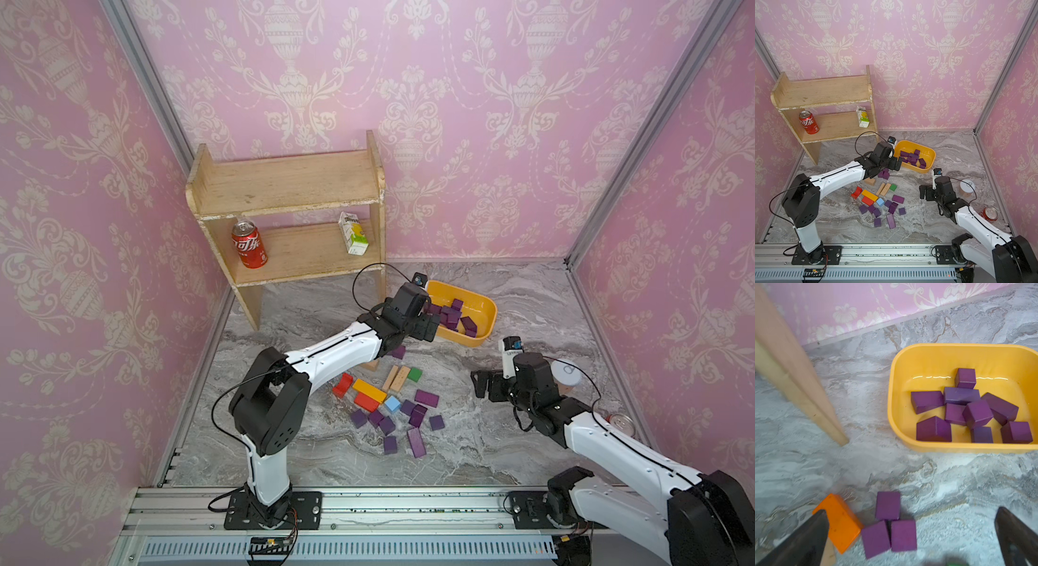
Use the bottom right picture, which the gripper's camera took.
How far are you from the orange block at [839, 522]? Measure from the fingertips. Roughly is fine.
Answer:
152 mm
